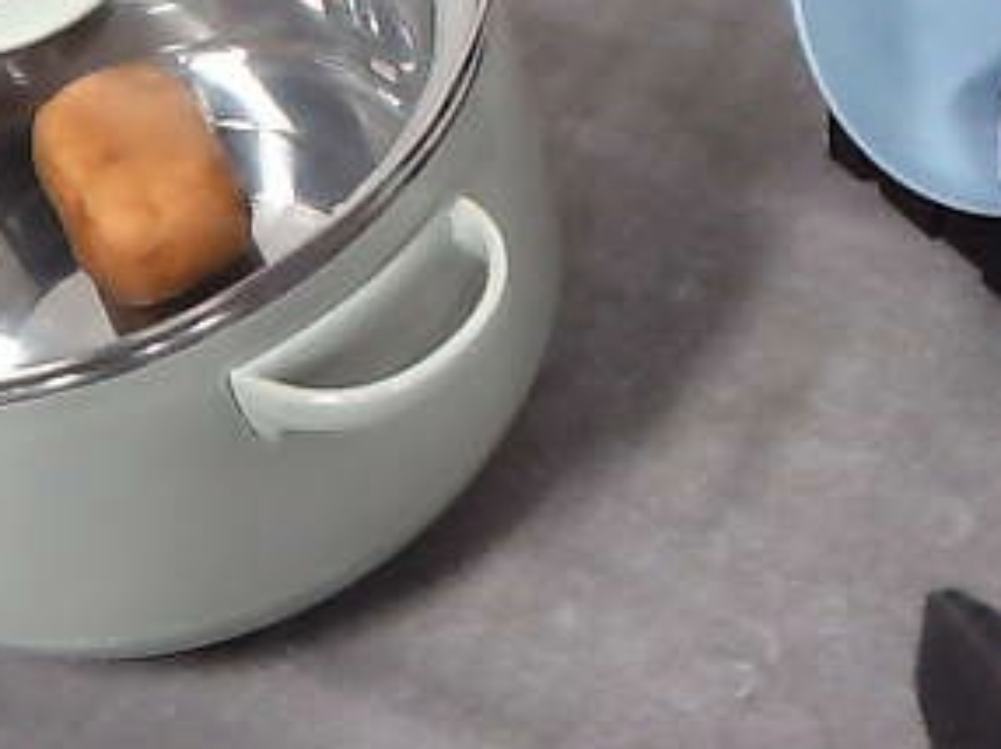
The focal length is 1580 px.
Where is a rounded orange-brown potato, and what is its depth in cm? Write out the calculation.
Pixel: (131, 166)
Edge pixels: (65, 219), (219, 142)
Size in pixels = √((219 - 65)² + (219 - 142)²) = 172 px
Actual size ≈ 4.9 cm
Depth = focal length · actual size / size in pixels = 1580 · 4.9 / 172 = 45.0 cm
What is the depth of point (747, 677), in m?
0.404
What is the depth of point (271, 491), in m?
0.377
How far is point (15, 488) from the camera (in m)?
0.362
